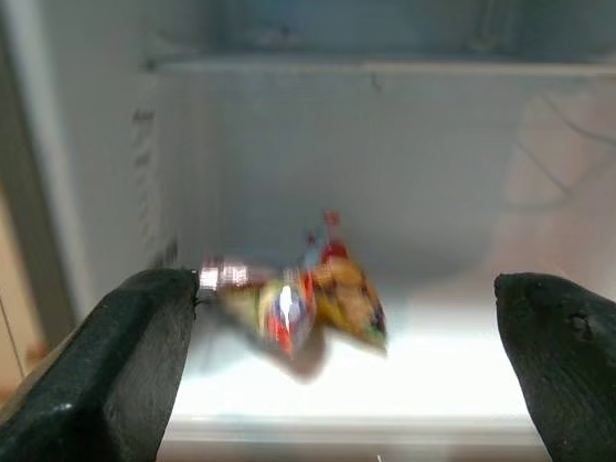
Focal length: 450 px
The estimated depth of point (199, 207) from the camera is 365 millimeters.
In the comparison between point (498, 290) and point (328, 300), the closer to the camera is point (498, 290).
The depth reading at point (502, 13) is 464 millimeters.
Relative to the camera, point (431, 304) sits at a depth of 356 millimeters.
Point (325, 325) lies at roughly 321 millimeters from the camera.
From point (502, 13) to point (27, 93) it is 456 millimeters.
